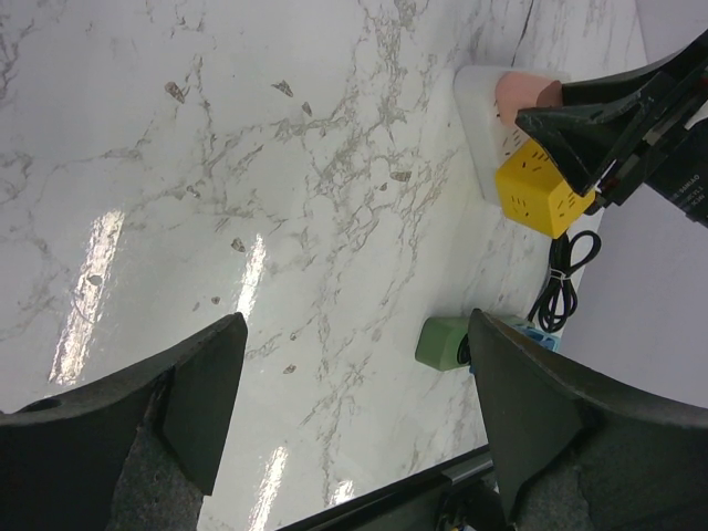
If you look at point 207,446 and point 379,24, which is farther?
point 379,24

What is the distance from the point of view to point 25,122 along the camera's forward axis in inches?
6.42

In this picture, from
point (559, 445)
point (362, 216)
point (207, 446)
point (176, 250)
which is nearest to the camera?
point (559, 445)

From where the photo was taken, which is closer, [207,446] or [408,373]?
[207,446]

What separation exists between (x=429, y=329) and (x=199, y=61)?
30.6 centimetres

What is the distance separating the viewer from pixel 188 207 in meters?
0.220

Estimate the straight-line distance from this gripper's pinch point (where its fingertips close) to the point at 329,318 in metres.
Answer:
0.174

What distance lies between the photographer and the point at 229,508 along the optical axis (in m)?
0.299

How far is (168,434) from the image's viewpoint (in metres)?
0.088

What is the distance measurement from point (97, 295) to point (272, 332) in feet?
0.363

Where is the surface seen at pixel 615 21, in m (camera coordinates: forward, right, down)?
(0.593, 0.353, -0.340)

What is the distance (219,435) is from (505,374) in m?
0.079

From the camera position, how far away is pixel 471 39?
1.177ft

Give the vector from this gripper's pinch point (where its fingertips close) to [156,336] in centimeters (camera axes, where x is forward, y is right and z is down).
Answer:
(7.6, -10.5, 1.8)

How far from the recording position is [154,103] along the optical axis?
0.637ft

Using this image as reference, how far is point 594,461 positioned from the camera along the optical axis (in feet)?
0.225

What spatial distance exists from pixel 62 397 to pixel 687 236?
96.9cm

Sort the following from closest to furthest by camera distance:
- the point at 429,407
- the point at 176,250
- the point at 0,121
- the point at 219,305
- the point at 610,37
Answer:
the point at 0,121
the point at 176,250
the point at 219,305
the point at 429,407
the point at 610,37

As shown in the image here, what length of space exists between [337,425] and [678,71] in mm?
340

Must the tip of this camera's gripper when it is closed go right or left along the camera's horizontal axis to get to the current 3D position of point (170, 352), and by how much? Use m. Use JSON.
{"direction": "left", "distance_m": 0.044}

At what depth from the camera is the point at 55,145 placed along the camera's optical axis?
172 millimetres

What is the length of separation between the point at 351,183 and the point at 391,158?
44mm

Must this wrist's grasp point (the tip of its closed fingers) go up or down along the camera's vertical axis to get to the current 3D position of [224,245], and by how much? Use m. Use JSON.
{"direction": "up", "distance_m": 0.031}

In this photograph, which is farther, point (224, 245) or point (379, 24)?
point (379, 24)

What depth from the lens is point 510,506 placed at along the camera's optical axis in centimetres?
10.8

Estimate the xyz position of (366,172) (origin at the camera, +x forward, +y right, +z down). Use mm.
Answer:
(308, 4, -67)

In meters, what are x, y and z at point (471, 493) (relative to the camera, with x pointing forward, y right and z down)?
(0.635, 0.164, 0.335)
